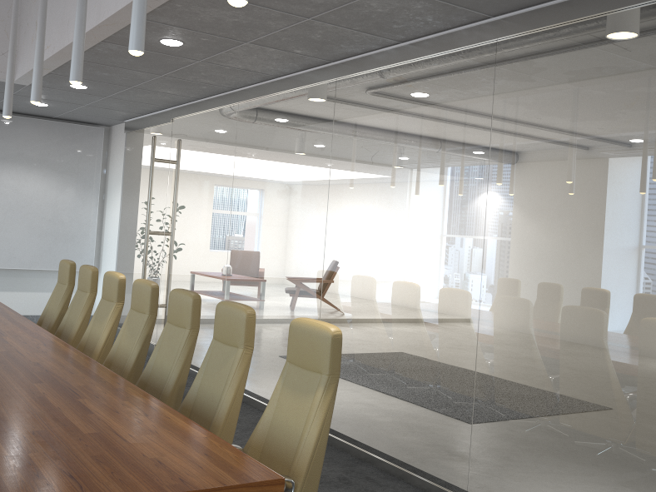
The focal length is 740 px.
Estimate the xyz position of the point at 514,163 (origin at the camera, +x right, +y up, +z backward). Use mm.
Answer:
(1272, 566, -5094)

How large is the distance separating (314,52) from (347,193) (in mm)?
1305

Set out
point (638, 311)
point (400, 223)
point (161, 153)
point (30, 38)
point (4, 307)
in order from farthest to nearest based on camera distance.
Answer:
point (161, 153), point (30, 38), point (4, 307), point (400, 223), point (638, 311)

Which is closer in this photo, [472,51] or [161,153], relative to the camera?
[472,51]

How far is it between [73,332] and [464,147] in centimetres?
407

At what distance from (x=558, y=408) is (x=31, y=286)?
32.1ft

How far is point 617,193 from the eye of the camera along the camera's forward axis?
444cm

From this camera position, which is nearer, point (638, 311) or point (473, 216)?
point (638, 311)

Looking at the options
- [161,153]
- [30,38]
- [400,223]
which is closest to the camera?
[400,223]

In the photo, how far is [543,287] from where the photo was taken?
191 inches

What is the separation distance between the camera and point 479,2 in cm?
495

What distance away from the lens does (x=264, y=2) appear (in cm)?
520

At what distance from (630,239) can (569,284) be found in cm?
50

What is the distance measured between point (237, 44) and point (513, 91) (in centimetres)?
257

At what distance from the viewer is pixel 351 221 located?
6.61m

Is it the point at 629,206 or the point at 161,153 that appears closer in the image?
the point at 629,206

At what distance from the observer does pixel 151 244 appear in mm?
10639

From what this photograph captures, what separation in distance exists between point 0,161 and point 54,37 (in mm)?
5014

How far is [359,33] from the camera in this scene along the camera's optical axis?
588 cm

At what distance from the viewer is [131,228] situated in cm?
1138

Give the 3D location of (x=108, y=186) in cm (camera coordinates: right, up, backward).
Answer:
(-378, 102, -1254)

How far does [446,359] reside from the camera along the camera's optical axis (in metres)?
5.55

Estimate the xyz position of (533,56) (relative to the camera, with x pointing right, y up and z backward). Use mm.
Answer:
(1384, 1283, -5000)
